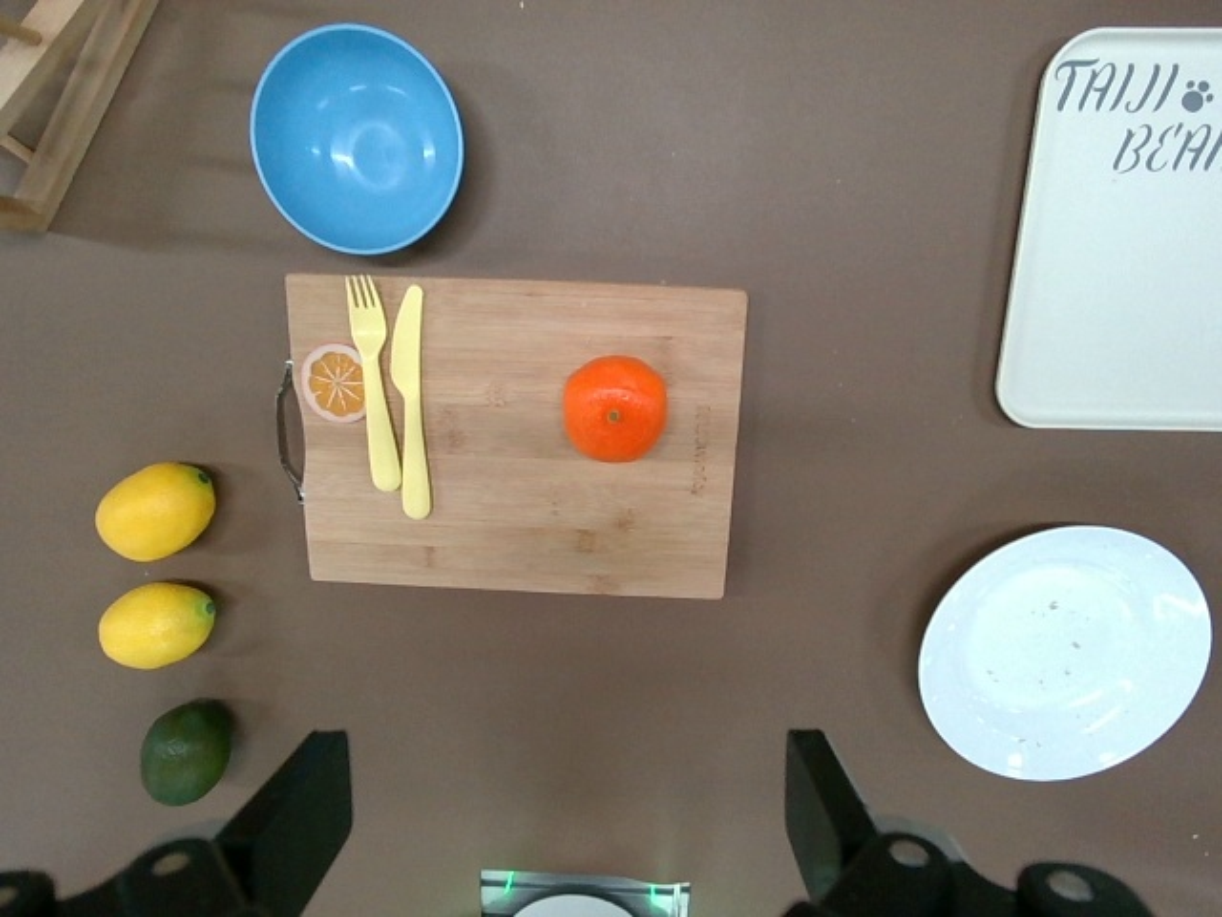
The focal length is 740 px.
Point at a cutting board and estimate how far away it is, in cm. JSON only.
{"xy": [531, 516], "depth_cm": 56.7}
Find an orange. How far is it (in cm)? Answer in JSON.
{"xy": [617, 392], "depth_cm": 48.3}
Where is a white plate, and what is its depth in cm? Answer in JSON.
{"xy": [1066, 650], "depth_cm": 59.9}
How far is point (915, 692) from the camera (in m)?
0.615
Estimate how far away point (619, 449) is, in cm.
49.6
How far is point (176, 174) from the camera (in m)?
0.514
